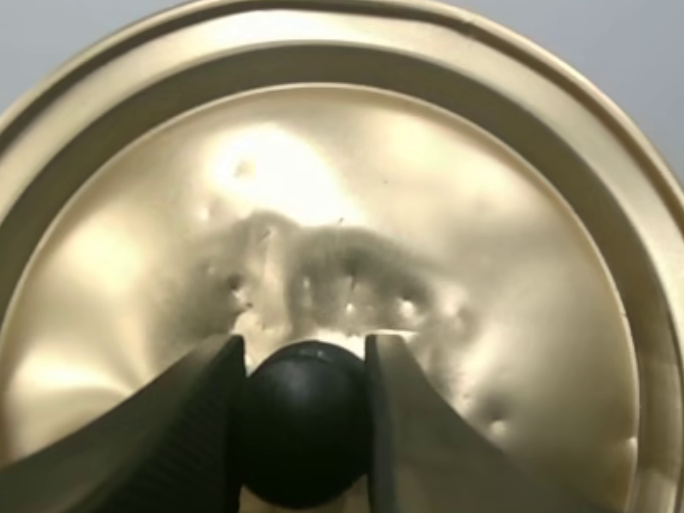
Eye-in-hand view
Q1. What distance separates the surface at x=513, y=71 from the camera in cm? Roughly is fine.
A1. Around 14 cm

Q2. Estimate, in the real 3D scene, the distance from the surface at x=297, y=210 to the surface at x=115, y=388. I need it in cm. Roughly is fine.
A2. Around 6 cm

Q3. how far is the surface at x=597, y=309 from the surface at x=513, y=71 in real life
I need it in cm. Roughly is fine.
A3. Around 6 cm

